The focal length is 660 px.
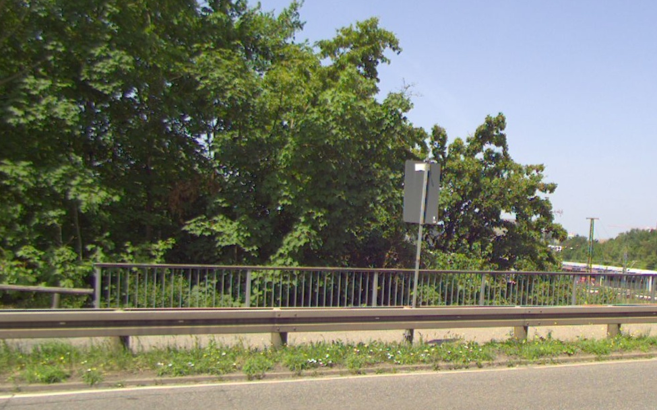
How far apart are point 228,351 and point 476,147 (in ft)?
36.5

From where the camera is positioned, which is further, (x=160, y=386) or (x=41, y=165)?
(x=41, y=165)

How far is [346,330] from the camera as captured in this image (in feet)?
37.4

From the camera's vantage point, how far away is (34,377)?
787 centimetres

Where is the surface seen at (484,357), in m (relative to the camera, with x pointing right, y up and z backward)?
(2.26, -2.12, -9.34)

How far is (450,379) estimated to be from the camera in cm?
785

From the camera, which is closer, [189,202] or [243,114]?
[243,114]

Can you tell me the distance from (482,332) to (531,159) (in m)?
9.05

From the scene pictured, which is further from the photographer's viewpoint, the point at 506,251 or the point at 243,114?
the point at 506,251

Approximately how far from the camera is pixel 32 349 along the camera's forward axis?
334 inches

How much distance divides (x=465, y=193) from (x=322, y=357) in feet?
29.2

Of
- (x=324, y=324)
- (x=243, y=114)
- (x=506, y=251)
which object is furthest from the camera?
(x=506, y=251)

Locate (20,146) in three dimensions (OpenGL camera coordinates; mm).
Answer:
(-5386, 952, -13017)

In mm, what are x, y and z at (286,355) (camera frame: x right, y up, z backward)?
(-535, -1881, -8660)

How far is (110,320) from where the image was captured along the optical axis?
28.1 ft

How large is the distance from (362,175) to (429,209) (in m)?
3.23

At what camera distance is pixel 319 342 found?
9320 millimetres

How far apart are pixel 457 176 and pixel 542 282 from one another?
3.48 m

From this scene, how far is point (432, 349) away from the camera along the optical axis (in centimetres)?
943

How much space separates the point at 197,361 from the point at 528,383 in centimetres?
410

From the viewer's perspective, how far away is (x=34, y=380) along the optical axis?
777 cm

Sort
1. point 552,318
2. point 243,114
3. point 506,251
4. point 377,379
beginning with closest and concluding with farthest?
point 377,379 < point 552,318 < point 243,114 < point 506,251

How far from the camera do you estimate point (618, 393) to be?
7.00 metres
